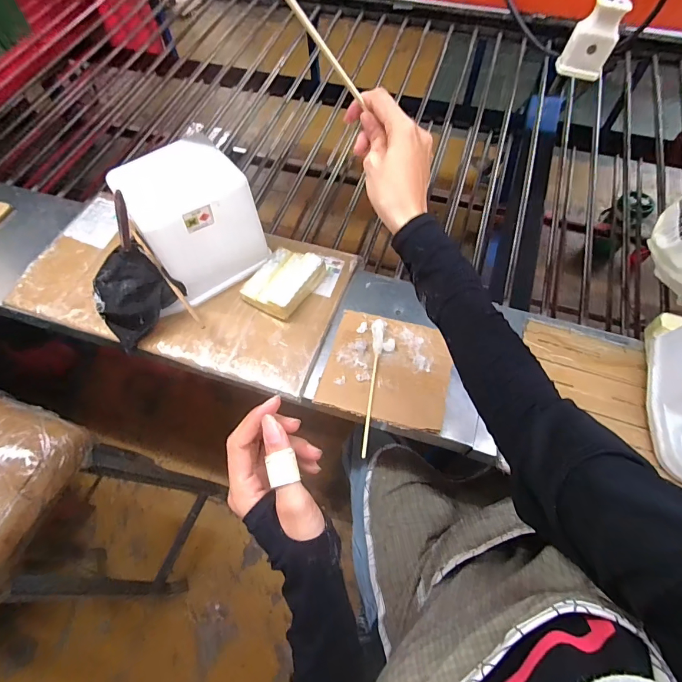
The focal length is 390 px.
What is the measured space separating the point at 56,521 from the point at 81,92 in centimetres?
115.6

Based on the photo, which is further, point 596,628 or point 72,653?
point 72,653

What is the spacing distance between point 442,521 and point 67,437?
609mm

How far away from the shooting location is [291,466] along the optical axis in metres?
0.275

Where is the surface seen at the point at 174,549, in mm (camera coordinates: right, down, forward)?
(-434, 546, 994)

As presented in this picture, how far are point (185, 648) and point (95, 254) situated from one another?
103.9cm

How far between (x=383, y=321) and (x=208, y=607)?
1.015 meters

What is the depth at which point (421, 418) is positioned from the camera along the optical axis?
1.689ft

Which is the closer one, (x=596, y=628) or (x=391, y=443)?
(x=596, y=628)

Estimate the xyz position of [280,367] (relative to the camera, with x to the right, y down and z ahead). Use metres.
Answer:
(-0.087, 0.040, 0.558)

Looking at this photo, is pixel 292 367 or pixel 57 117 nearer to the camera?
pixel 292 367

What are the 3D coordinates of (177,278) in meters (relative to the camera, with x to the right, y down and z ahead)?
(-0.235, -0.088, 0.570)

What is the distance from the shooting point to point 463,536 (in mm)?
500

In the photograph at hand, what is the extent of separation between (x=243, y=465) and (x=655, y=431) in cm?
53.1

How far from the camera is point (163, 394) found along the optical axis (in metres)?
1.383

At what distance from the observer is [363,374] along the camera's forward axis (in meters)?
0.550

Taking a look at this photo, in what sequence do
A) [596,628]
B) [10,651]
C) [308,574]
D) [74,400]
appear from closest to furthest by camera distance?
[596,628] < [308,574] < [10,651] < [74,400]

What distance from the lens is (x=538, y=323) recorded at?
59.4 centimetres

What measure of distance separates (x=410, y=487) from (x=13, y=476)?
0.598 m

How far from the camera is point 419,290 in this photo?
0.378m

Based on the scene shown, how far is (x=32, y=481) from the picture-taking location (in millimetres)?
568

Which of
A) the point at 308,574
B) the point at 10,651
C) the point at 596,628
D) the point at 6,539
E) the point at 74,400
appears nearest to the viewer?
the point at 596,628

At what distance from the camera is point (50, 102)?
1.043 meters
